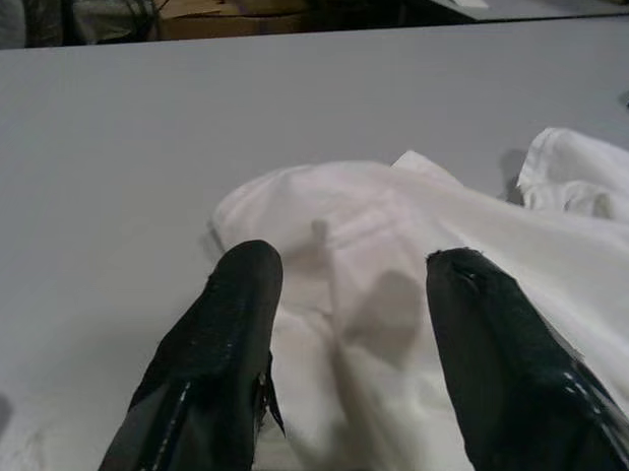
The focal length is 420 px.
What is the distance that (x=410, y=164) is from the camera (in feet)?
0.86

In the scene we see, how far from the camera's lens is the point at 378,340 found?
0.404ft

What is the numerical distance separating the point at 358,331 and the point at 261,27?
1055mm

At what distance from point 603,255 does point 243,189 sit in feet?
0.55

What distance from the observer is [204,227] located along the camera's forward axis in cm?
21.8

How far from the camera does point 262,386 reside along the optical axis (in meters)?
0.07

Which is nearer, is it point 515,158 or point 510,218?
point 510,218

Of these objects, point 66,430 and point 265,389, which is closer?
point 265,389

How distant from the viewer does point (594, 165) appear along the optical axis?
0.26m

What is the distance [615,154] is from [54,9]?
1.12 m

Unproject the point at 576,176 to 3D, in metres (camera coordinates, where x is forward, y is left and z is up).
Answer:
(0.265, -0.170, 0.038)

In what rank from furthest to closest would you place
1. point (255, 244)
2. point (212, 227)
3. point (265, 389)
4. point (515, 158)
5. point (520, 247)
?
point (515, 158)
point (212, 227)
point (520, 247)
point (255, 244)
point (265, 389)

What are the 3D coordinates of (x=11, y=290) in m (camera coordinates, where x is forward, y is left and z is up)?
(0.184, 0.134, -0.025)

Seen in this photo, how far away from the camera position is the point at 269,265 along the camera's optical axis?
0.289ft

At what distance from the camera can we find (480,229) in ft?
0.59

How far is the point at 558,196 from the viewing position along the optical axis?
0.24 m

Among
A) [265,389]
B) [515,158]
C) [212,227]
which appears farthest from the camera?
[515,158]

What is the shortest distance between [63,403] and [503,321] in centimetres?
15.5

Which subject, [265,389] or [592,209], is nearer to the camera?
[265,389]

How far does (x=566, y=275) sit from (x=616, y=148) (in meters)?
0.17

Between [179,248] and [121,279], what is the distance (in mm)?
30

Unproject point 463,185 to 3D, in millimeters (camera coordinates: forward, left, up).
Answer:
(269, -97, 32)

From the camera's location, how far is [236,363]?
0.197 feet
